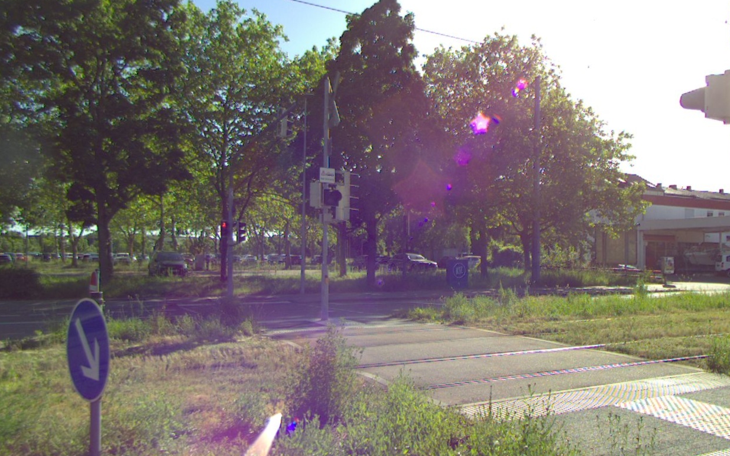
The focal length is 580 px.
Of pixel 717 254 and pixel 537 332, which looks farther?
pixel 717 254

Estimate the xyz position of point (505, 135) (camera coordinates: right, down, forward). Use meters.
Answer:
(7.90, -4.97, 32.40)

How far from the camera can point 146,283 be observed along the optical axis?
27289 mm

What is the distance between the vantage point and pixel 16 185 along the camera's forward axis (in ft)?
76.5

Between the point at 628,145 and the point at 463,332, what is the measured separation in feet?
126

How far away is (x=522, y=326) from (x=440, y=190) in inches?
736

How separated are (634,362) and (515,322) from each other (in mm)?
4232

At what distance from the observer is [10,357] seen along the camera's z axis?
8.15 m

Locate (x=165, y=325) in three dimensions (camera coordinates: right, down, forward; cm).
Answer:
(-380, 181, 1134)

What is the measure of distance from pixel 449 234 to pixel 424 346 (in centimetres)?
5744

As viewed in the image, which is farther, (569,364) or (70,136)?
(70,136)

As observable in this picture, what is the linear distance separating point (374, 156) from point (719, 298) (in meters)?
14.9

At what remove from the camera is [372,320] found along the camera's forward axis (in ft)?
42.3

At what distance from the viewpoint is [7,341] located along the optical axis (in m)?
9.41

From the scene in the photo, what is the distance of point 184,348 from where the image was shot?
8.81 meters

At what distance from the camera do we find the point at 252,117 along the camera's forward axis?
1097 inches

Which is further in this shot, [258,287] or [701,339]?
[258,287]

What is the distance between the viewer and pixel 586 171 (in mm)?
42144

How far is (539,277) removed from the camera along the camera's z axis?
33641 mm

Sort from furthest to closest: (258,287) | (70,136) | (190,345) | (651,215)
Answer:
1. (651,215)
2. (258,287)
3. (70,136)
4. (190,345)

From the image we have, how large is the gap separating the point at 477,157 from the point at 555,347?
22.1 m

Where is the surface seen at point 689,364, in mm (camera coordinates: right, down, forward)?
(4383, 1765, 7549)

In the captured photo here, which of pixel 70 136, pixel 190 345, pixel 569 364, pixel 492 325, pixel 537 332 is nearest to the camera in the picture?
pixel 569 364
